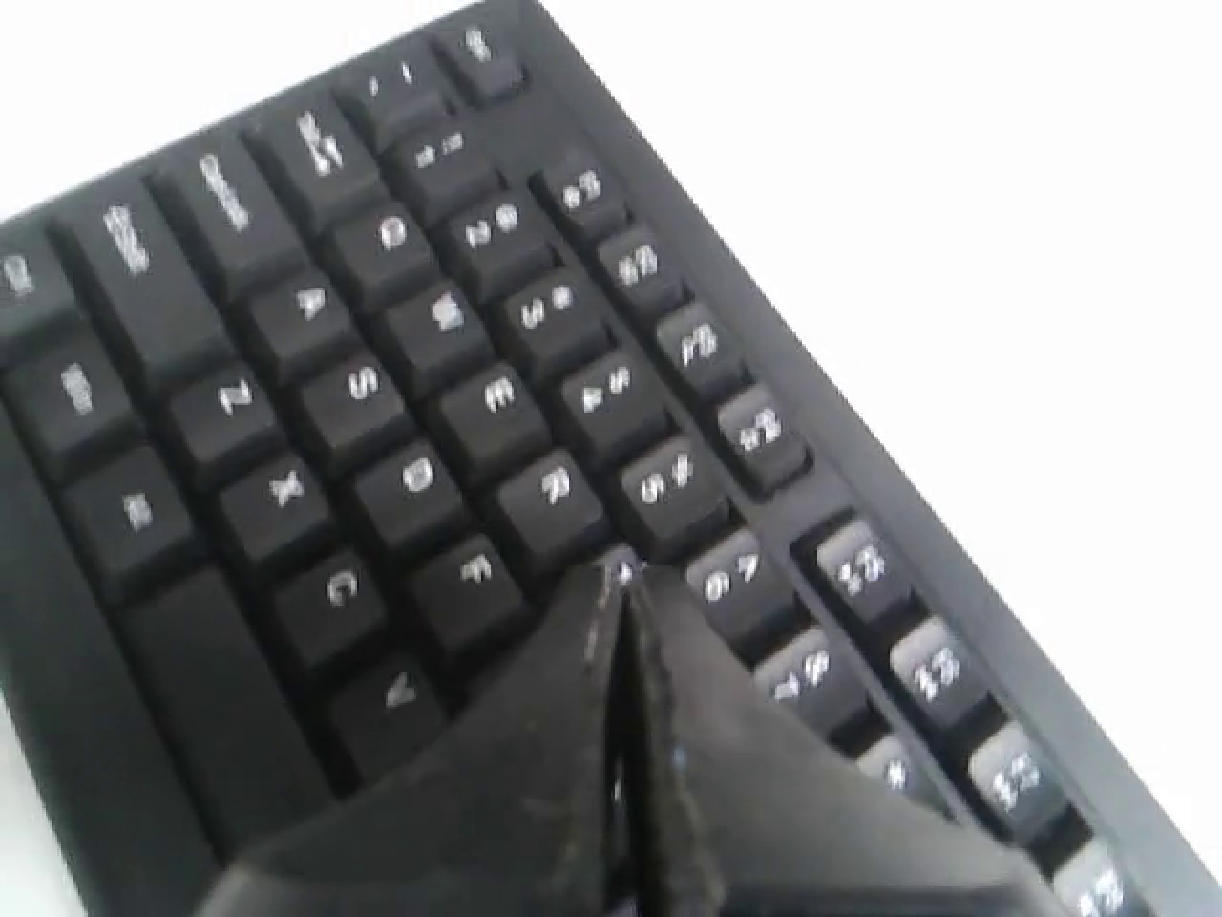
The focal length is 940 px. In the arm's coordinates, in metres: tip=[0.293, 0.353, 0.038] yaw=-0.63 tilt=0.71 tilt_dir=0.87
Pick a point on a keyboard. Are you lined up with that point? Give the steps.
Keyboard: pixel (396, 348)
Spot straight below the gripper: (602, 700)
Error right in the picture ≈ -0.037 m
Error up in the picture ≈ 0.060 m
Picture right, in the arm's axes = (cos(yaw), sin(yaw)) = (cos(-0.63), sin(-0.63)) = (0.808, -0.589)
Picture up, in the arm's axes = (-sin(yaw), cos(yaw)) = (0.589, 0.808)
Move = error right × picture right + error up × picture up = -0.037 × (0.808, -0.589) + 0.060 × (0.589, 0.808) = (0.005, 0.070) m
Goal = tip + move = (0.293, 0.353) + (0.005, 0.070) = (0.298, 0.423) m
Distance to move = √(0.005² + 0.070²) = 0.070 m
Lined up (within 0.02 m)? 0.070 ≥ 0.02, so no
